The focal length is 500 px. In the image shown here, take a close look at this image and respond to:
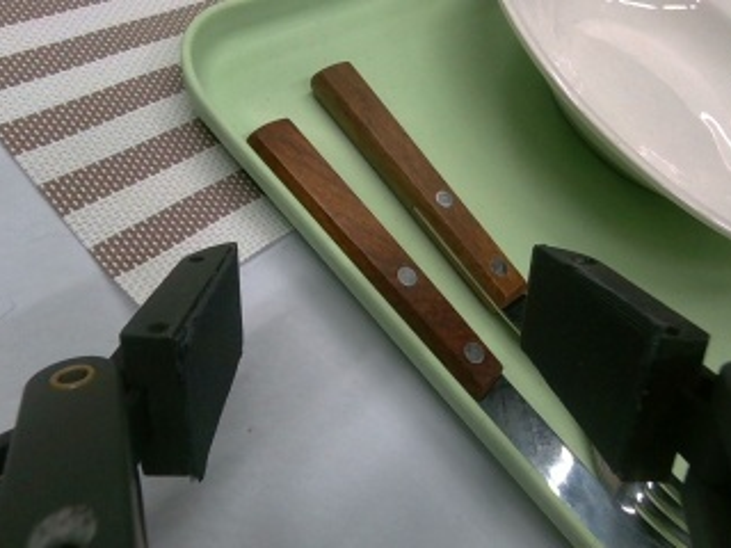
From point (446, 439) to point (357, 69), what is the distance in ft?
0.447

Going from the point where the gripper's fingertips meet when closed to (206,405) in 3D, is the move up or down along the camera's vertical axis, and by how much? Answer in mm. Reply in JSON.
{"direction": "down", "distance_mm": 18}

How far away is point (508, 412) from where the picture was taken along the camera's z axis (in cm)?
13.8

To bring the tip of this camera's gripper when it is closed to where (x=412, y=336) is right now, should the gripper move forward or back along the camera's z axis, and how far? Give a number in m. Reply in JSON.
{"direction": "forward", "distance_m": 0.020}

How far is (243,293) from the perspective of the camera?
13.5 centimetres

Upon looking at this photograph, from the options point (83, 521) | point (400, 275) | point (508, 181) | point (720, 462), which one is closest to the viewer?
point (83, 521)

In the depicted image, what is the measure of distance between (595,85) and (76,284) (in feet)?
0.758

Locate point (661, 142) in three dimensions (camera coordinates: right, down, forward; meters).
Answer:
(0.135, -0.060, 0.234)

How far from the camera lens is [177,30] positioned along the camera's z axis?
0.557ft

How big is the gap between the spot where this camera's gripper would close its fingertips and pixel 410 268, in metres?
0.032

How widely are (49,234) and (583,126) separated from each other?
190 mm

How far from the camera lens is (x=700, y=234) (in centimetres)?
22.0

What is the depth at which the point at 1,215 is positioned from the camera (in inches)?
4.71

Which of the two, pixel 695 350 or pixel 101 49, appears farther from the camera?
pixel 101 49

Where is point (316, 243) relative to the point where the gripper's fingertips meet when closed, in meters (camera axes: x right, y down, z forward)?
(-0.016, -0.011, 0.026)

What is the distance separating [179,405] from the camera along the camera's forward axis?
6.4 centimetres

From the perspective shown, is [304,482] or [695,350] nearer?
[695,350]

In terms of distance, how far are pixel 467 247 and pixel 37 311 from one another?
11.8 centimetres

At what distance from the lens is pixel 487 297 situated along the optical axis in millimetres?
155

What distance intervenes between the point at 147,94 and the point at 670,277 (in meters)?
0.203

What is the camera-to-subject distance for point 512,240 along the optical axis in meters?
0.178

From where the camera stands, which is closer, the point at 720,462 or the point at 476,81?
the point at 720,462

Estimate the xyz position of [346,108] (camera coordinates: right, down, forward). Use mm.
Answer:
(-7, -55, 165)

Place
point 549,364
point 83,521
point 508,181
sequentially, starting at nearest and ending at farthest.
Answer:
1. point 83,521
2. point 549,364
3. point 508,181

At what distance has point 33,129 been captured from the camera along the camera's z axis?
0.437ft

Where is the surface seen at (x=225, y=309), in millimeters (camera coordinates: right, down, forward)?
(-24, 6, 84)

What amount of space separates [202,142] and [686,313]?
18.6 centimetres
